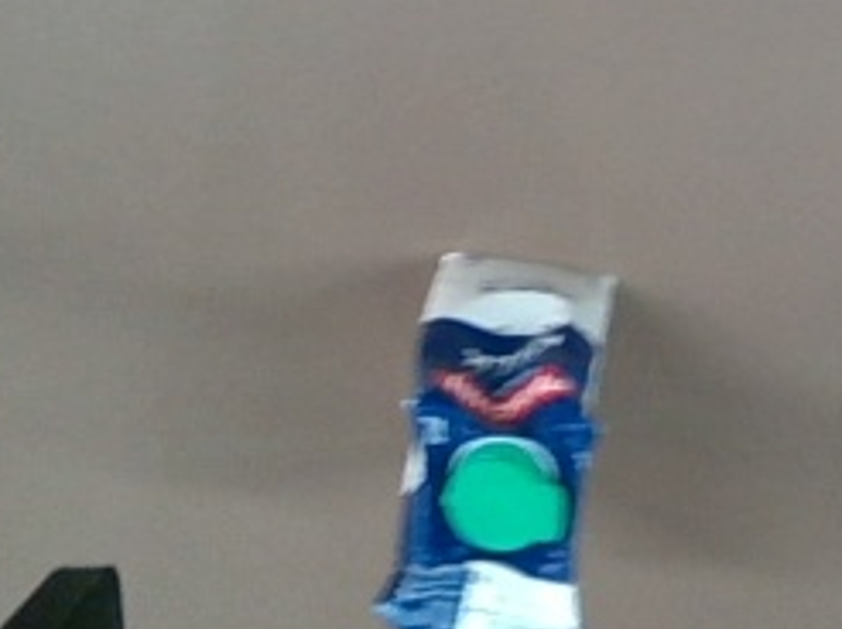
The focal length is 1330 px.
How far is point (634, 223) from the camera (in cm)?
58.2
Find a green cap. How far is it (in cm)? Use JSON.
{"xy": [504, 497], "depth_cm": 40.0}
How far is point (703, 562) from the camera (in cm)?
60.4
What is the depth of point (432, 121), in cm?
57.4
